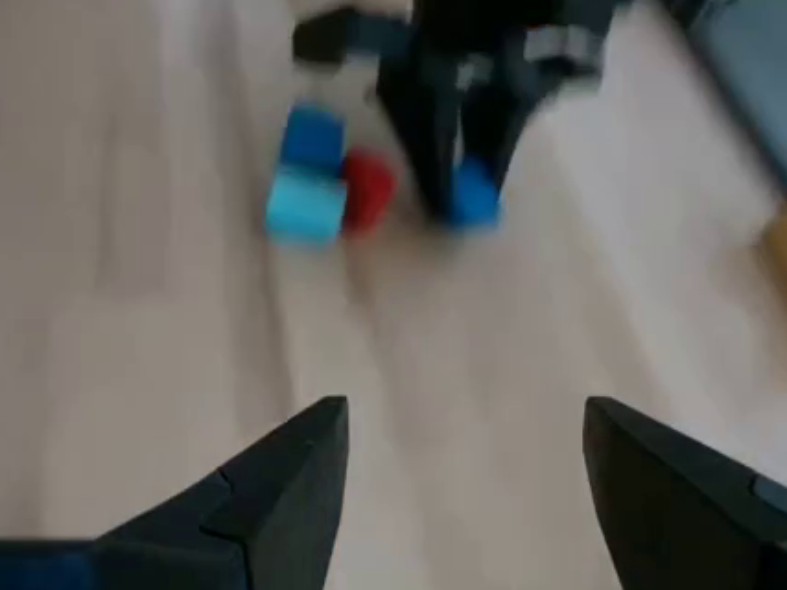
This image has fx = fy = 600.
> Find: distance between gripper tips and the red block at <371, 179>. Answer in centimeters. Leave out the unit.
22.9
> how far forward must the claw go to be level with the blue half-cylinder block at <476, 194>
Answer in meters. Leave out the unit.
0.245
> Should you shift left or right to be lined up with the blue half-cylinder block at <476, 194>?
right
